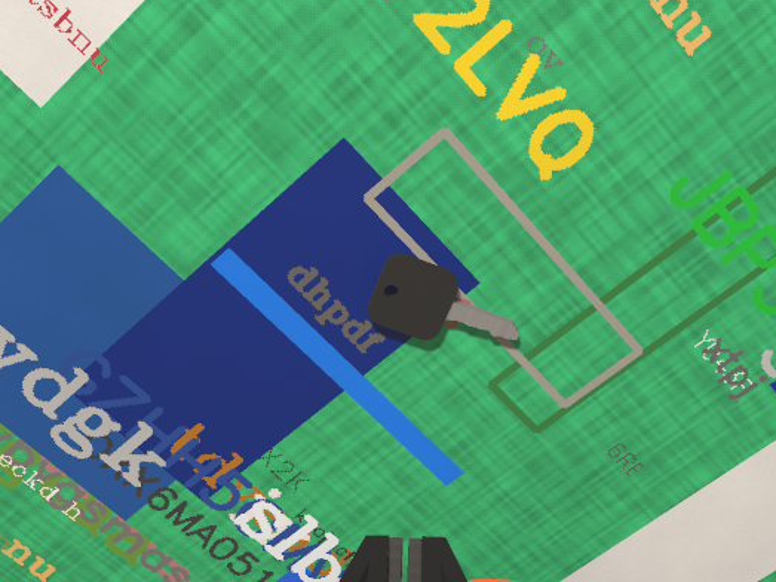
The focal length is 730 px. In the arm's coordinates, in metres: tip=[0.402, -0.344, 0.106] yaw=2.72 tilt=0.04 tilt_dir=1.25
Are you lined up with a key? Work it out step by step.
Key: pixel (428, 302)
Spot straight below the gripper: (412, 311)
Error right in the picture ≈ 0.004 m
Error up in the picture ≈ 0.003 m
Picture right, in the arm's axes = (cos(yaw), sin(yaw)) = (cos(2.72), sin(2.72)) = (-0.912, 0.409)
Picture up, in the arm's axes = (-sin(yaw), cos(yaw)) = (-0.409, -0.912)
Move = error right × picture right + error up × picture up = 0.004 × (-0.912, 0.409) + 0.003 × (-0.409, -0.912) = (-0.005, -0.001) m
Goal = tip + move = (0.402, -0.344) + (-0.005, -0.001) = (0.397, -0.345) m
Length of the move = √((-0.005)² + (-0.001)²) = 0.005 m
Lined up (within 0.02 m)? 0.005 < 0.02, so yes
